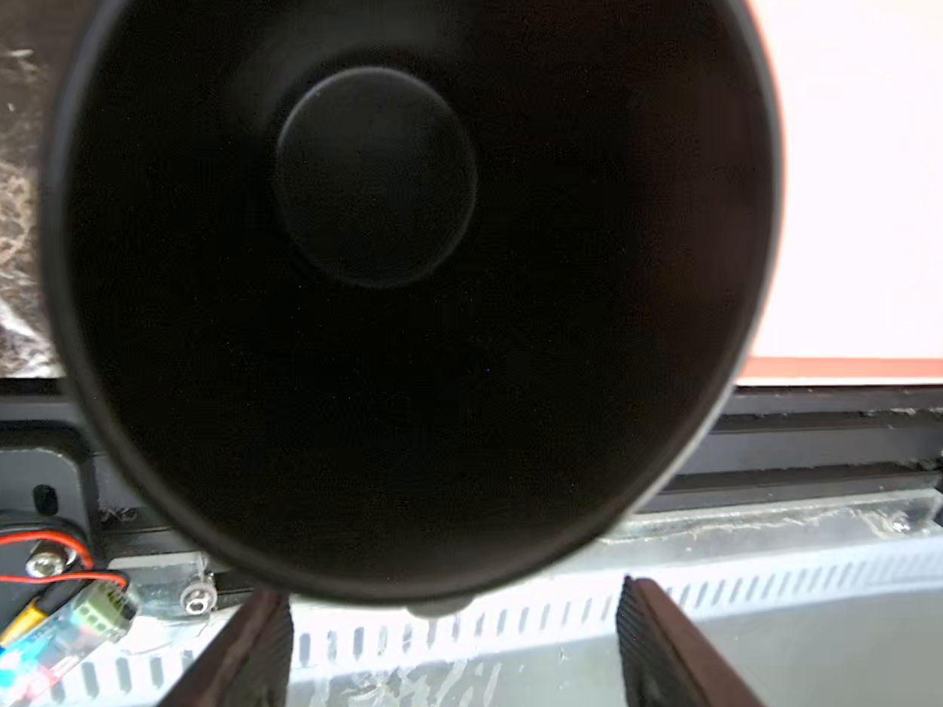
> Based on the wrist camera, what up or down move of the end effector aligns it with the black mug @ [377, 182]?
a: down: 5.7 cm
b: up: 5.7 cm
b
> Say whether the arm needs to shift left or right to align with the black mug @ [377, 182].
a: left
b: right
a
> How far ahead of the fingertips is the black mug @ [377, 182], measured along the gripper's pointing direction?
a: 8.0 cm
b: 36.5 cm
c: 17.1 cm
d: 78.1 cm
a
